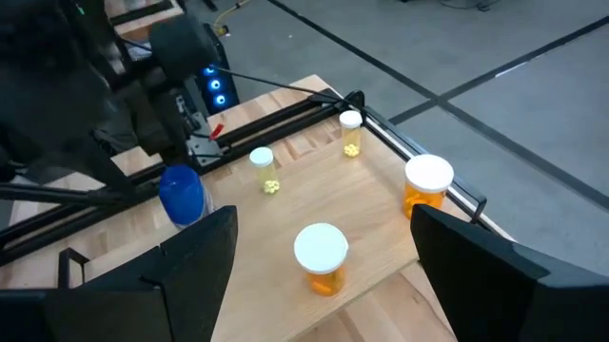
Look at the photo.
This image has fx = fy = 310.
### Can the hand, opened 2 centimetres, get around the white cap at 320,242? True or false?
False.

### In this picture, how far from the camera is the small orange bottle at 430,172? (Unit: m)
Estimated at 0.300 metres.

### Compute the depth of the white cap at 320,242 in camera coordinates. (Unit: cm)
26.4 centimetres, roughly.

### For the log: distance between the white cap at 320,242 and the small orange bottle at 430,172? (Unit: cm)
About 12.9 centimetres, straight-line.

